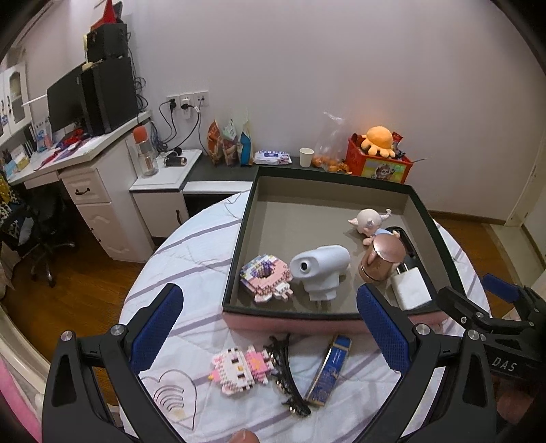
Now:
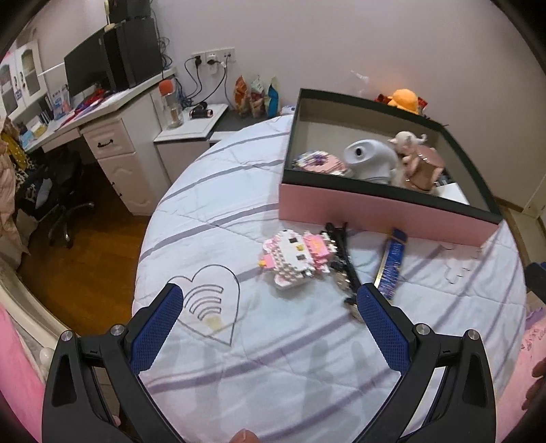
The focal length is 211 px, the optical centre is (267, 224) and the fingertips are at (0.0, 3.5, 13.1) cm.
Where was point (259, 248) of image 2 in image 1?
[210, 359]
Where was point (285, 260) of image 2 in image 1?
[227, 378]
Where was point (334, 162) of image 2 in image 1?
[281, 272]
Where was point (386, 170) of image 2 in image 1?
[334, 278]
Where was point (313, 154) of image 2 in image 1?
[261, 261]
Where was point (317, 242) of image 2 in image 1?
[257, 359]
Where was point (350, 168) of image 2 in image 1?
[296, 278]
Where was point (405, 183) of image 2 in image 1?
[361, 272]
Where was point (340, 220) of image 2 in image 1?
[284, 331]
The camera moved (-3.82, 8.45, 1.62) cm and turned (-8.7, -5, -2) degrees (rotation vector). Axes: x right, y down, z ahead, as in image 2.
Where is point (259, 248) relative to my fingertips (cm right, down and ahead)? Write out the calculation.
In image 1: (210, 359)
Lens distortion: too large to triangulate
Depth ≈ 18.4 cm
Right of the camera = (x - centre x) · depth / focal length = (259 - 267) · 18.4 / 211 = -0.7 cm
Down from the camera = (y - centre y) · depth / focal length = (248 - 224) · 18.4 / 211 = 2.1 cm
From the fingertips = (right, down, depth) - fingertips = (-0.7, 2.1, 18.4) - (0.0, 3.5, 13.1) = (-0.7, -1.4, 5.3) cm
Between the fingers? no
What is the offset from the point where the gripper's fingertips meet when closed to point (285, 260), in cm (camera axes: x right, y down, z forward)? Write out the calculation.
In image 1: (227, 378)
Lens distortion: too large to triangulate
Depth ≈ 15.2 cm
Right of the camera = (x - centre x) · depth / focal length = (285 - 267) · 15.2 / 211 = 1.3 cm
Down from the camera = (y - centre y) · depth / focal length = (260 - 224) · 15.2 / 211 = 2.6 cm
From the fingertips = (right, down, depth) - fingertips = (1.3, 2.6, 15.2) - (0.0, 3.5, 13.1) = (1.3, -0.9, 2.1) cm
Between the fingers? no
